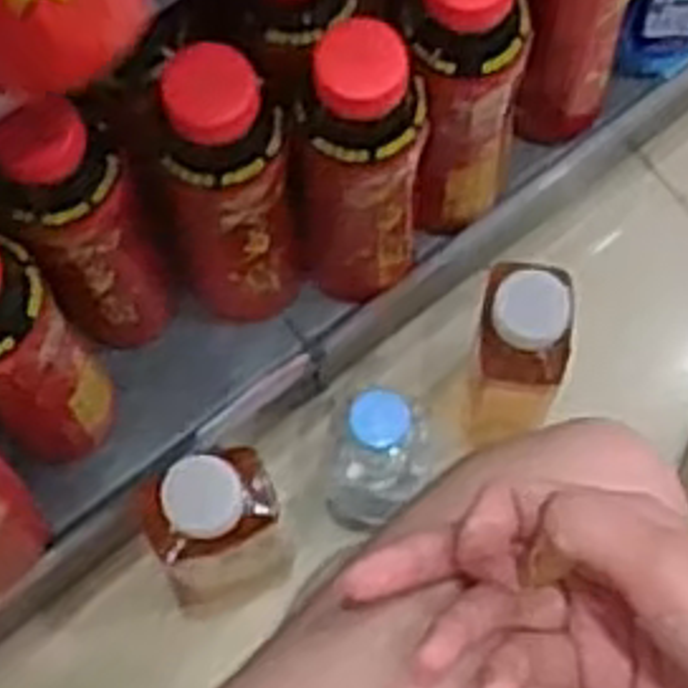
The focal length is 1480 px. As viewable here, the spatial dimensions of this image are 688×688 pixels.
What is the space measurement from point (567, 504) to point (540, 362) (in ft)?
1.379

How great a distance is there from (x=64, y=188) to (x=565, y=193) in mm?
442

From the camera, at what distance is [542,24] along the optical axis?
73.2 cm

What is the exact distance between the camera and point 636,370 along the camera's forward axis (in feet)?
3.290

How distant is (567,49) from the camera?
742 mm

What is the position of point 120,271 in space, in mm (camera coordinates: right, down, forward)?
(-113, -37, 758)

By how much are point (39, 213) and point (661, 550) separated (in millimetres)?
356

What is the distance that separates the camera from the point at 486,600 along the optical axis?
0.417m

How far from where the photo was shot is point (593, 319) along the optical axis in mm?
1007

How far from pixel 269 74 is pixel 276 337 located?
0.227 metres

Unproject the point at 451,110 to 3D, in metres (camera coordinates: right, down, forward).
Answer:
(0.051, -0.112, 0.703)

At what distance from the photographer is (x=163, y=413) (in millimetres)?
815

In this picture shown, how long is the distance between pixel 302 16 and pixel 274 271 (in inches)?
6.69

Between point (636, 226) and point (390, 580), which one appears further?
point (636, 226)

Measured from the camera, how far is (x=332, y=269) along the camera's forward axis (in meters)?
0.801

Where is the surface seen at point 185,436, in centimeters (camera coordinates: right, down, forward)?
(-8.6, 5.0, 81.7)

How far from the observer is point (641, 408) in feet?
3.292

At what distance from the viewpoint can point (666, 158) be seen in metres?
1.019

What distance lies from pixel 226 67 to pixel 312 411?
36.9cm
